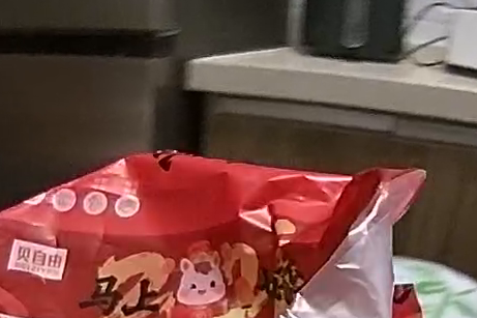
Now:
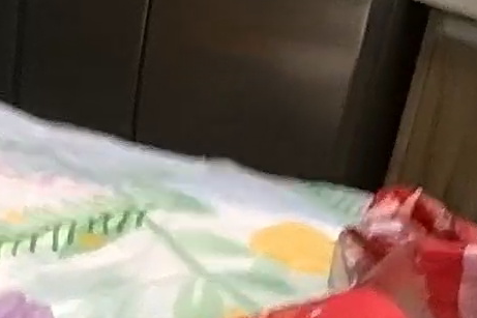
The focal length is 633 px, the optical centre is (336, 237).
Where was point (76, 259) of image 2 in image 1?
out of view
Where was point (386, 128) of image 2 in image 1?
hidden
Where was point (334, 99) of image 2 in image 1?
hidden
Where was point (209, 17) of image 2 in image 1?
[31, 137]
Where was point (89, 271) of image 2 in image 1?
out of view
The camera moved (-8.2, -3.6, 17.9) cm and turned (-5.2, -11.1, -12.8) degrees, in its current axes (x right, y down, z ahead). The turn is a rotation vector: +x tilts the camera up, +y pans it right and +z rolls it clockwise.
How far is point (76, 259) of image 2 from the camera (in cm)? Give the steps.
Same point in image 1: out of view, so can't triangulate
Estimated depth ≈ 28.1 cm
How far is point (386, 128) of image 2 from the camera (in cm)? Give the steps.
Same point in image 1: hidden, so can't triangulate
Estimated depth ≈ 91.3 cm
